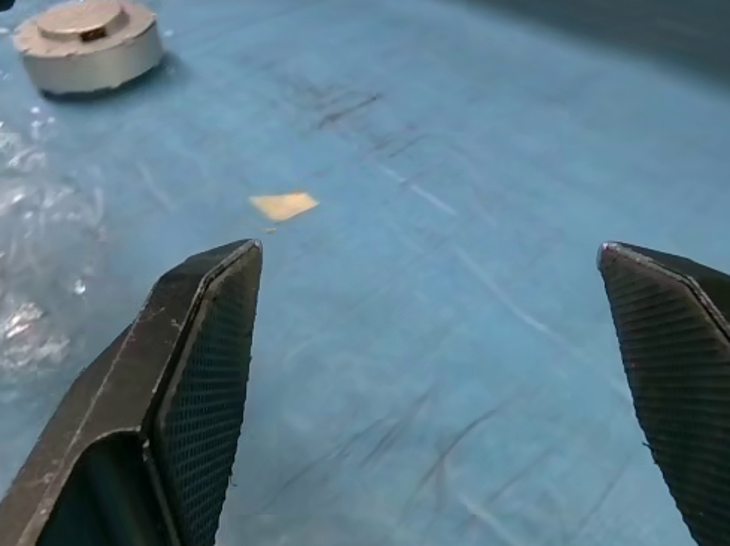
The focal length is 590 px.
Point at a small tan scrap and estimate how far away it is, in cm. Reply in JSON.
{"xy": [284, 206], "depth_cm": 30.4}
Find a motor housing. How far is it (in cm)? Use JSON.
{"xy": [87, 46], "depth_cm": 38.8}
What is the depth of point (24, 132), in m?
0.370
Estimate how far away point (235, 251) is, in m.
0.092
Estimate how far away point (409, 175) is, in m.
0.324
